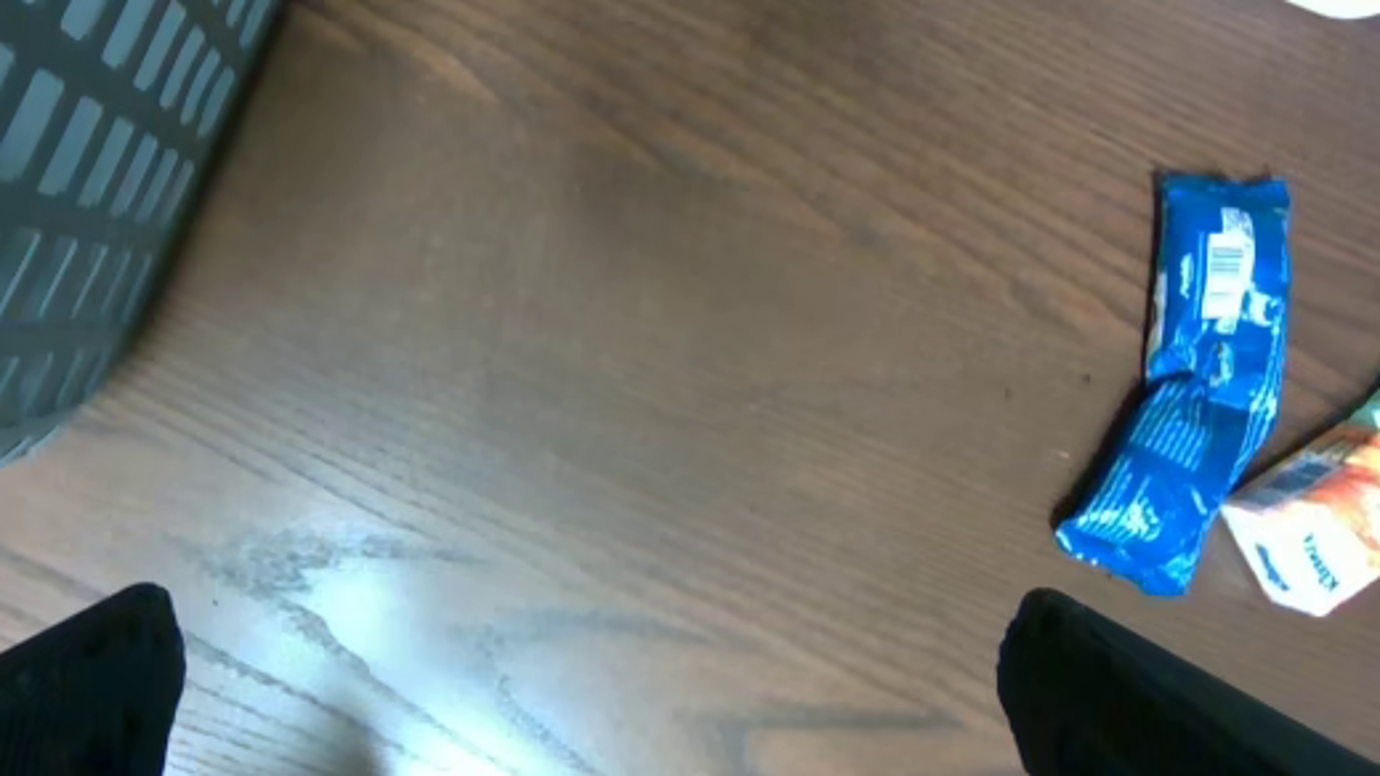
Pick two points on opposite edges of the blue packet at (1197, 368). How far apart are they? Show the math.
Physical size ≈ 18.8 cm
Opposite edges: (1135, 581), (1252, 183)
Apparent size = √((1252 - 1135)² + (581 - 183)²) = 415 px
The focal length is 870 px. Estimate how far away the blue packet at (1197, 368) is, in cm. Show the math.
Depth = focal length · physical size / apparent size = 870 · 18.8 / 415 = 39.4 cm
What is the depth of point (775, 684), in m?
0.373
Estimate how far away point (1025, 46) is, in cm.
38.9
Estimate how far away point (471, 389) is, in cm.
36.3
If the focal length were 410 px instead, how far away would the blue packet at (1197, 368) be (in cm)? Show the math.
Depth = focal length · physical size / apparent size = 410 · 18.8 / 415 = 18.6 cm
